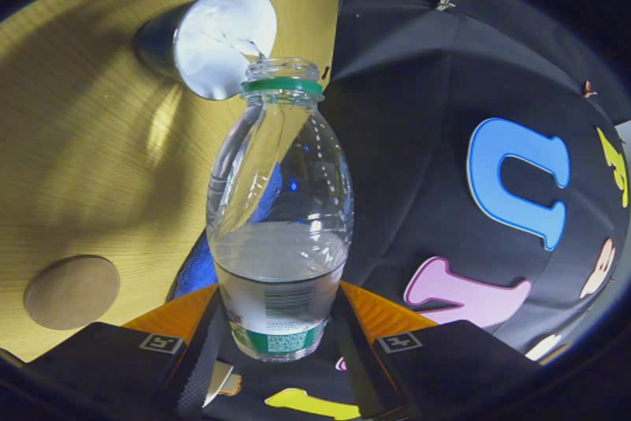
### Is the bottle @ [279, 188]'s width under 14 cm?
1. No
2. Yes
2

